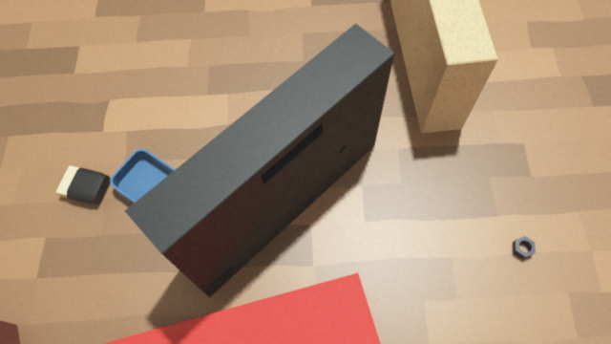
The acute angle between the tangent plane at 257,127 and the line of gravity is 90 degrees.
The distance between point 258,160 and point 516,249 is 19 cm.
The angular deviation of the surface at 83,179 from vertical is 90 degrees.
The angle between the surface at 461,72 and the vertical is 0 degrees.
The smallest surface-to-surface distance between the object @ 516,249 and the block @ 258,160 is 12 cm.
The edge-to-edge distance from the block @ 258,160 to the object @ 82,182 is 8 cm.
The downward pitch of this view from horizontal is 66 degrees.
